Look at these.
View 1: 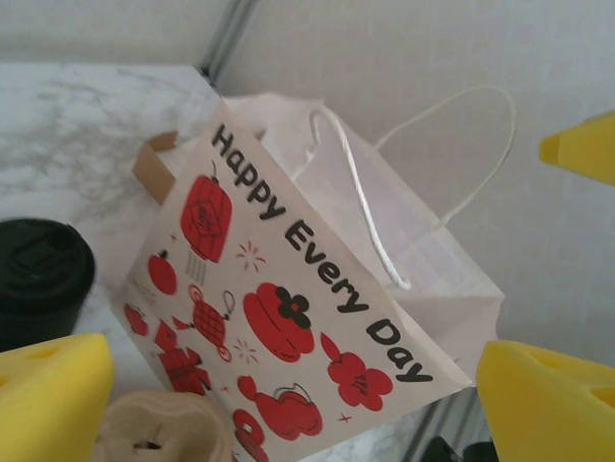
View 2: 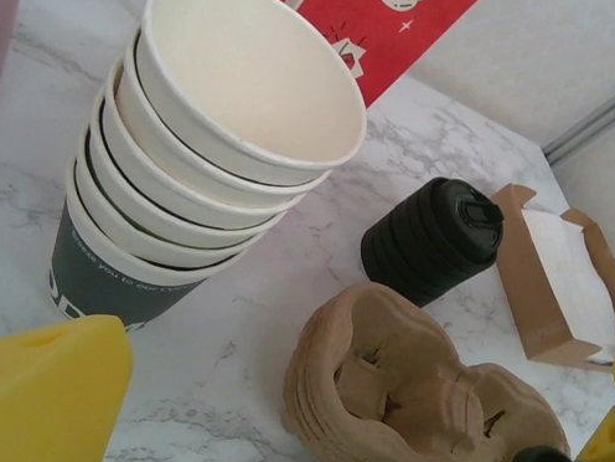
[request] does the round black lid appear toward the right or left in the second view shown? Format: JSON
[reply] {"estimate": "right"}
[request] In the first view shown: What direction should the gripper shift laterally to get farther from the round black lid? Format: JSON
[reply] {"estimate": "right"}
